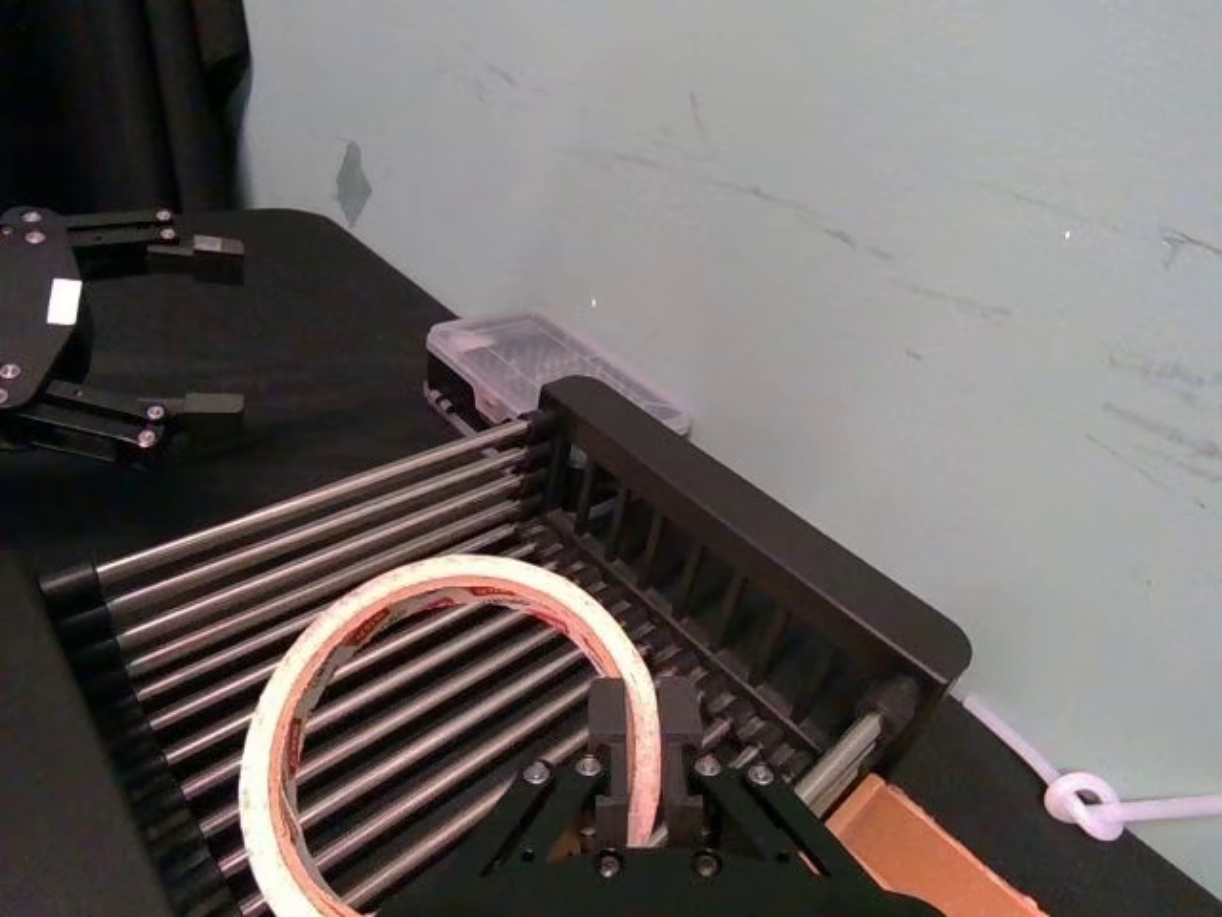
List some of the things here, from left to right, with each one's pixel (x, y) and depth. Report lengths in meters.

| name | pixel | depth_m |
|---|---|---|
| black metal dish rack | [149, 667] | 0.271 |
| clear plastic box | [506, 362] | 0.454 |
| orange cardboard box | [900, 845] | 0.266 |

